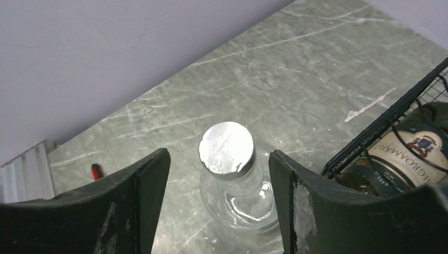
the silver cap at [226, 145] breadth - 32 mm
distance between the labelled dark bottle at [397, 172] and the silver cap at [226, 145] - 221 mm
